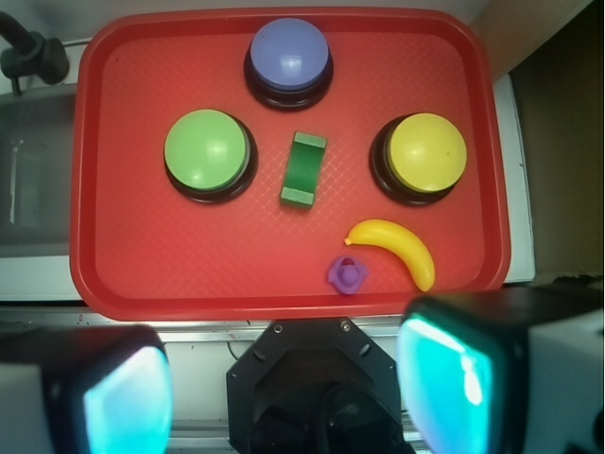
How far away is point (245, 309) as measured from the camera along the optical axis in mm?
276

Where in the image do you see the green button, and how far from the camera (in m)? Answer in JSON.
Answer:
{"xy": [205, 150], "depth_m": 0.264}

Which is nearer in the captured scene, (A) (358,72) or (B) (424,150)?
(B) (424,150)

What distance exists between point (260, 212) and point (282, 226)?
2.4 centimetres

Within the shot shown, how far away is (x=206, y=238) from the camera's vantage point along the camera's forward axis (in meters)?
0.292

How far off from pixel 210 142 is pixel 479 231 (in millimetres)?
269

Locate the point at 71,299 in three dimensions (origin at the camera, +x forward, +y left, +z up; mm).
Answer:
(290, 209, -66)

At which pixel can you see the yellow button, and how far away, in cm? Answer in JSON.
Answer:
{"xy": [427, 152], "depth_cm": 26.3}

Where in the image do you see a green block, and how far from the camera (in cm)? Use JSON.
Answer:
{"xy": [304, 169], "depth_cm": 28.6}

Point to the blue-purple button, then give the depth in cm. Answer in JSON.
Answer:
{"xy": [288, 56], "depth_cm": 27.2}

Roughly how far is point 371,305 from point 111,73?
1.117 feet

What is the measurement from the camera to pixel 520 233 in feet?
1.019

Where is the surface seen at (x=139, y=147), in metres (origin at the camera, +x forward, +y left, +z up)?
(0.296, 0.143, 0.081)

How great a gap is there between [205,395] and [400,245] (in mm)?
227

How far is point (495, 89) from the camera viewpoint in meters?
0.319

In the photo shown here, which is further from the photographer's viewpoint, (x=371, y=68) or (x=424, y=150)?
(x=371, y=68)

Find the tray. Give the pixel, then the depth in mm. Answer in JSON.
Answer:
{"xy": [114, 255], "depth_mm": 288}

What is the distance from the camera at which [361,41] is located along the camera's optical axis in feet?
1.019

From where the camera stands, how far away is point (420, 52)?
0.312m

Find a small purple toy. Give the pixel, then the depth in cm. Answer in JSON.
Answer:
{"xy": [348, 274], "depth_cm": 27.0}

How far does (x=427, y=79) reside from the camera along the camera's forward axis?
12.20 inches

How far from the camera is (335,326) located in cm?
27.5
